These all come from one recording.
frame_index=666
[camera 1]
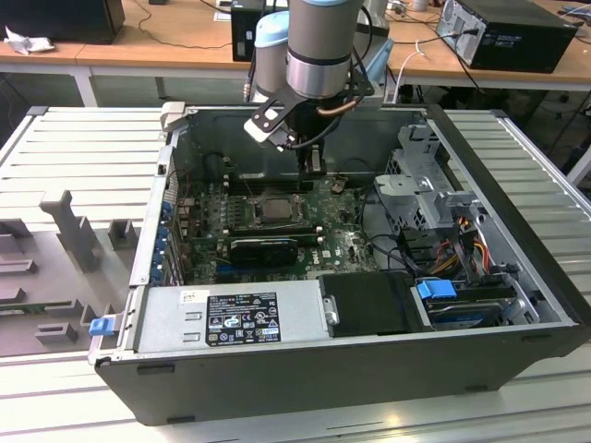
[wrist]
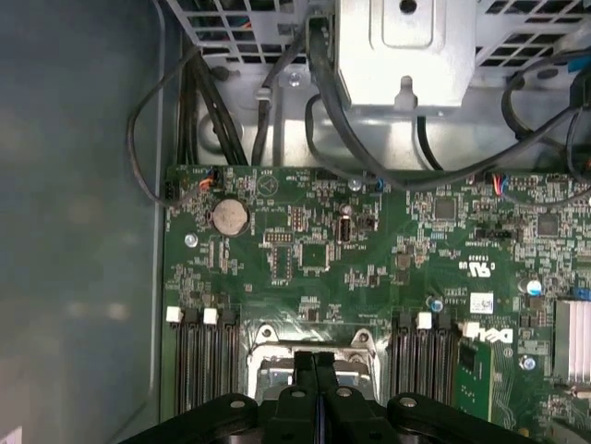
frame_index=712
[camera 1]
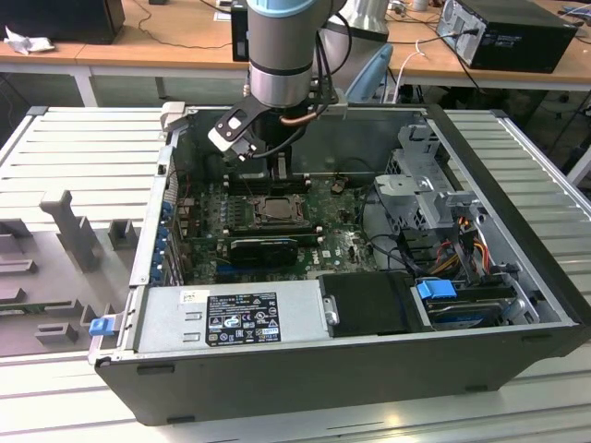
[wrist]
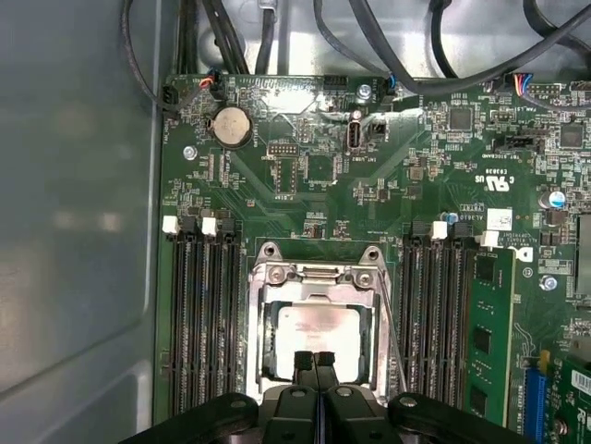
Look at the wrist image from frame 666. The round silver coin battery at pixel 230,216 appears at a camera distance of 208mm.
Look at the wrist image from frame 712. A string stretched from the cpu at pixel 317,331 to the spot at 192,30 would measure 188mm.
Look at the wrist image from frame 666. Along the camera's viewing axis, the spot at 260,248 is 213mm out.
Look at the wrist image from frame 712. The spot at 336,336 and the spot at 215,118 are 132mm apart.
